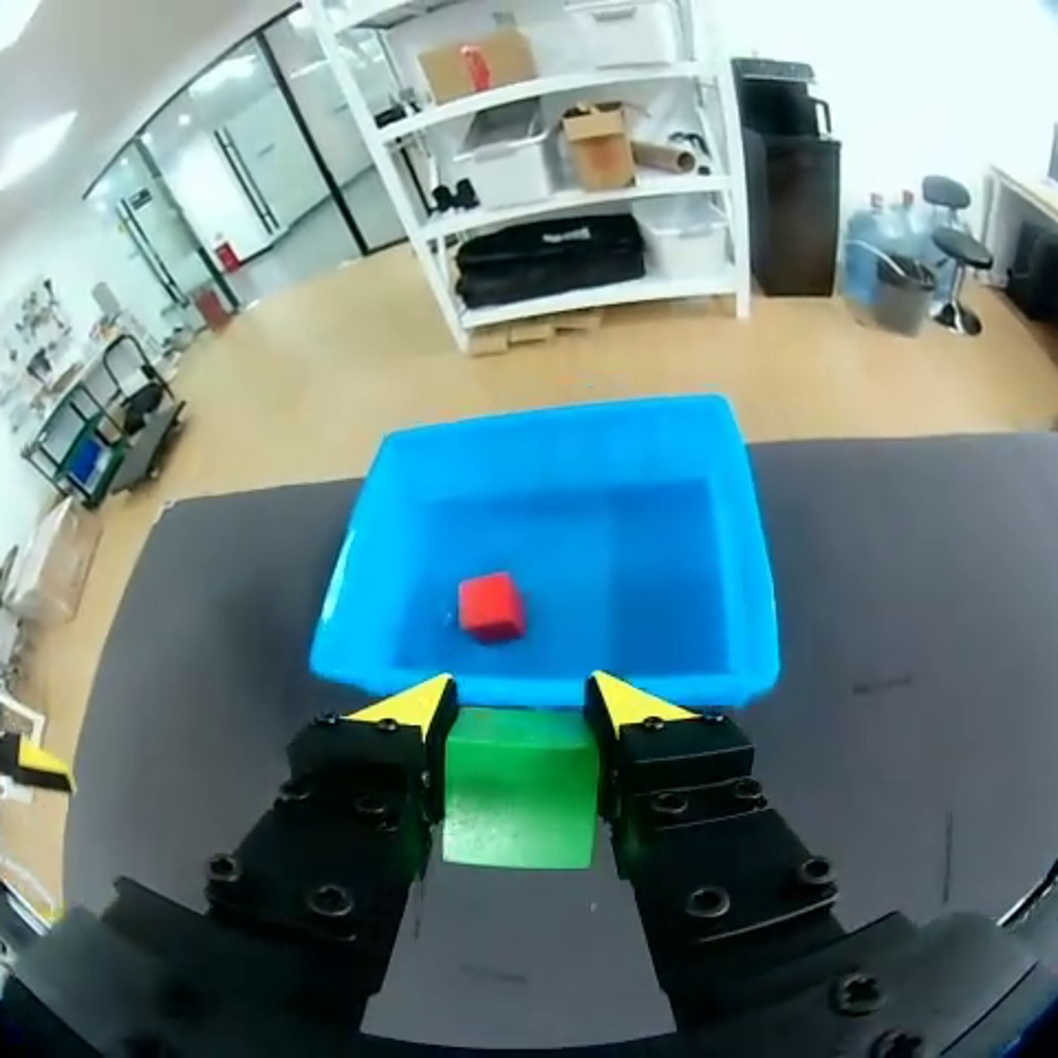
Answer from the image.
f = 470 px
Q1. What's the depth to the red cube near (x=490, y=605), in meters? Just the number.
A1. 0.26

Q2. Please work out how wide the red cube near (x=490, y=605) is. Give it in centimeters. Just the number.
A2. 4

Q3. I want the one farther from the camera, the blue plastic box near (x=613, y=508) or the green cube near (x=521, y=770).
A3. blue plastic box

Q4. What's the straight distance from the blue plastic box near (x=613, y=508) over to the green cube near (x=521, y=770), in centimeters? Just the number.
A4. 24

